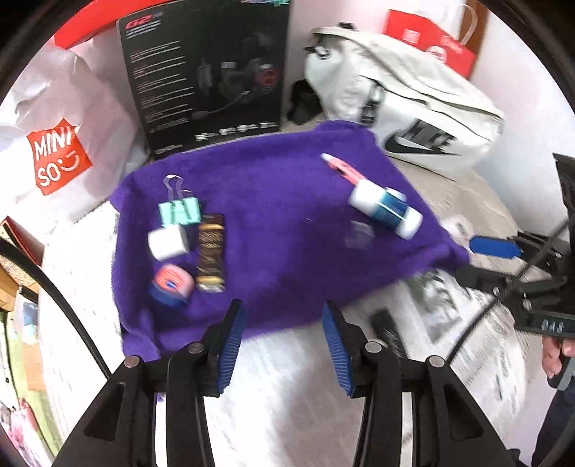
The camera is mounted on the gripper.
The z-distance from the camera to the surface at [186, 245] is 19.8 cm.
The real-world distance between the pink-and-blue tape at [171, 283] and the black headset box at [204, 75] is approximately 24.9 cm.
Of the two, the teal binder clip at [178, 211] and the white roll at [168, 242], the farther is the teal binder clip.
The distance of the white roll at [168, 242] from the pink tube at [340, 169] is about 21.9 cm.
